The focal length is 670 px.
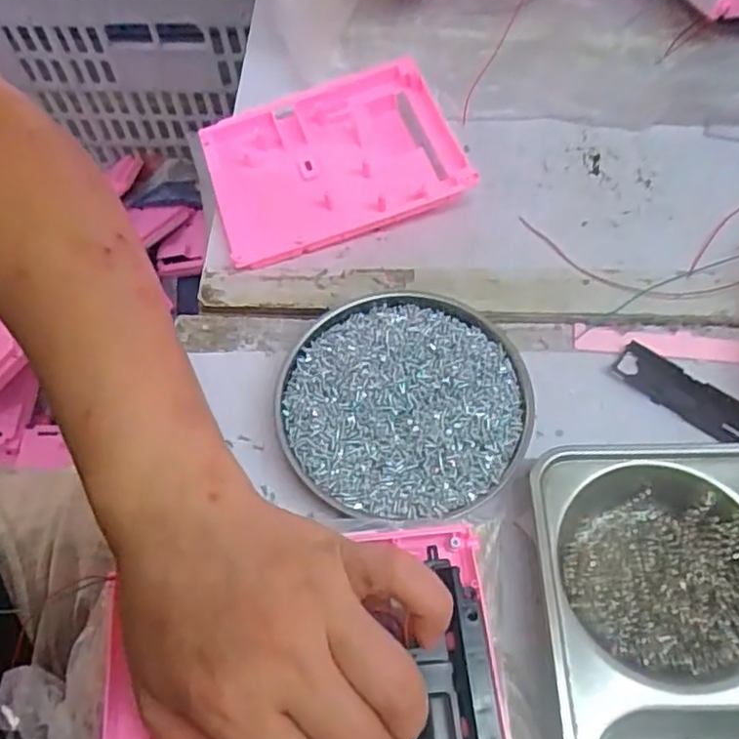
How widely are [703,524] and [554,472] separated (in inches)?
2.93

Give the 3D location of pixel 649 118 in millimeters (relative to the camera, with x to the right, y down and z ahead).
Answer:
(195, -175, 470)

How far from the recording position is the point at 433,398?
364 millimetres

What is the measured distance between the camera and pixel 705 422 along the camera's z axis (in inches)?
14.70

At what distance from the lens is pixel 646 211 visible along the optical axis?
0.44 meters

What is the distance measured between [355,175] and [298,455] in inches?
7.65

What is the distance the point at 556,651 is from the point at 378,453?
0.12 metres

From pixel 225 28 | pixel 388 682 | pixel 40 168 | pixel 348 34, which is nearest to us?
pixel 388 682

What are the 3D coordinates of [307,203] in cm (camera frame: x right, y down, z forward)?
(-4.1, -11.0, 44.3)

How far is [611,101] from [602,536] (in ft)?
1.03

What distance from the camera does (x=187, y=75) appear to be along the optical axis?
1.07 metres

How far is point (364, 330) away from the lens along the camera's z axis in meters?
0.38

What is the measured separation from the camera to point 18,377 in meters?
0.97

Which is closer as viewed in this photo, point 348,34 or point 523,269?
point 523,269

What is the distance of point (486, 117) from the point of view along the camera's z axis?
0.48 meters

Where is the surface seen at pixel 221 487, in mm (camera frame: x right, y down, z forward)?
(-59, 47, 267)

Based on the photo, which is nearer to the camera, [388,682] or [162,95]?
[388,682]

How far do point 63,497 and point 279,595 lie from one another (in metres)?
0.28

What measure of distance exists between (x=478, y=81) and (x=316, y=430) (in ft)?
0.93

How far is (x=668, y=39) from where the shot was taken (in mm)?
482

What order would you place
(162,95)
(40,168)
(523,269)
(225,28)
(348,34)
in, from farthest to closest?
(162,95) > (225,28) > (348,34) > (523,269) > (40,168)

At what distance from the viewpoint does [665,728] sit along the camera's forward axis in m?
0.29

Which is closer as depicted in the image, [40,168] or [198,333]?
[40,168]
